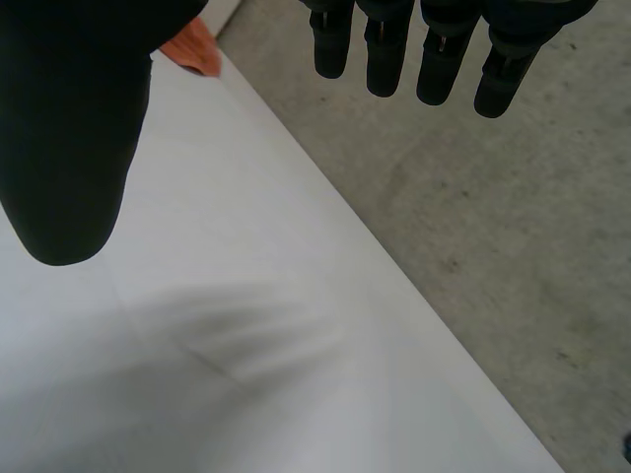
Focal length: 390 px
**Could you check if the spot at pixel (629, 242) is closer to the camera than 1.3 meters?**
Yes.

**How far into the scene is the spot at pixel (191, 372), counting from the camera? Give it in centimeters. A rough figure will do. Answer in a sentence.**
The spot at pixel (191, 372) has a depth from the camera of 22 centimeters.

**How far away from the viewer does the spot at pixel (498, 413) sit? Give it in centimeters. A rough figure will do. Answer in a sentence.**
The distance from the camera to the spot at pixel (498, 413) is 52 centimeters.

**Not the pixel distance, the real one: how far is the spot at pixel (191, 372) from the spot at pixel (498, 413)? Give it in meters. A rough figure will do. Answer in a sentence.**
The actual distance between the spot at pixel (191, 372) and the spot at pixel (498, 413) is close to 0.47 meters.

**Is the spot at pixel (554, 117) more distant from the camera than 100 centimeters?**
No.

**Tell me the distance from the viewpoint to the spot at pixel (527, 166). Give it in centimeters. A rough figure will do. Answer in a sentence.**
The spot at pixel (527, 166) is at a depth of 60 centimeters.

